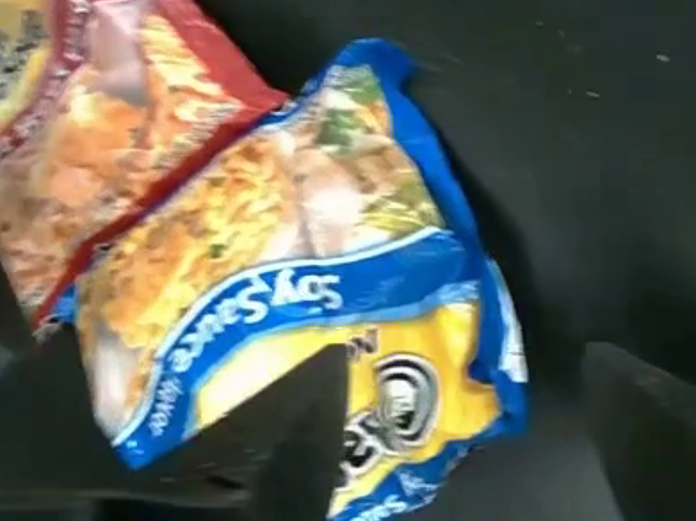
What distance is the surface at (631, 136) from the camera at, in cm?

Around 14.1 cm.

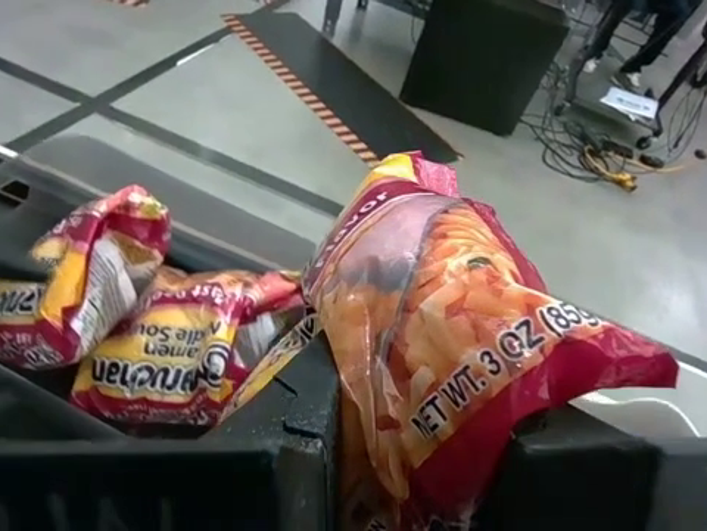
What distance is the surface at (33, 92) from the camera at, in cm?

Around 180.0 cm.

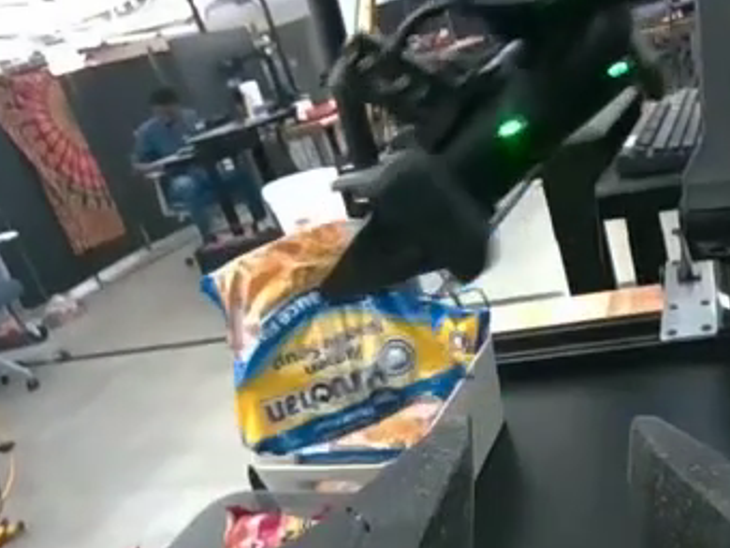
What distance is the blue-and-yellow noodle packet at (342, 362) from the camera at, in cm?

Around 46.7 cm.

